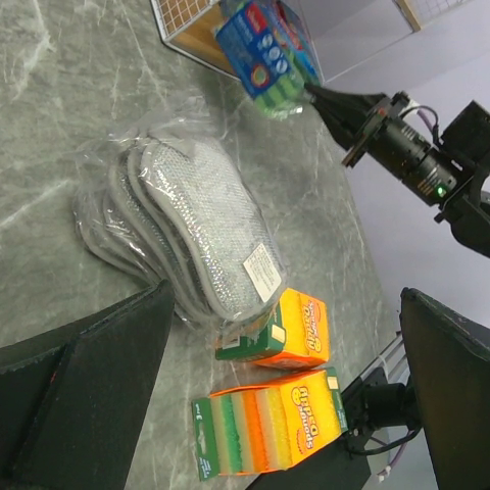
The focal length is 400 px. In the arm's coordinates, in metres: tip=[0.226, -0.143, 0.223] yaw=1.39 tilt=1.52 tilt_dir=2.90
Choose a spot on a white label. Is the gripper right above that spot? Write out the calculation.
White label: pixel (259, 265)
Where the gripper would land: (11, 382)
Offset right in the picture: about 0.098 m
Offset up in the picture: about 0.100 m
Picture right, in the arm's axes = (cos(yaw), sin(yaw)) = (cos(1.39), sin(1.39)) = (0.180, 0.984)
Picture up, in the arm's axes = (-sin(yaw), cos(yaw)) = (-0.984, 0.180)
Move = offset right * picture right + offset up * picture up = 0.098 * (0.180, 0.984) + 0.100 * (-0.984, 0.180) = (-0.081, 0.114) m
New position = tip + move = (0.226, -0.143) + (-0.081, 0.114) = (0.145, -0.029) m
Distance to move = sqrt((-0.081)^2 + 0.114^2) = 0.140 m
Lined up (within 0.02 m)? 0.140 >= 0.02, so no
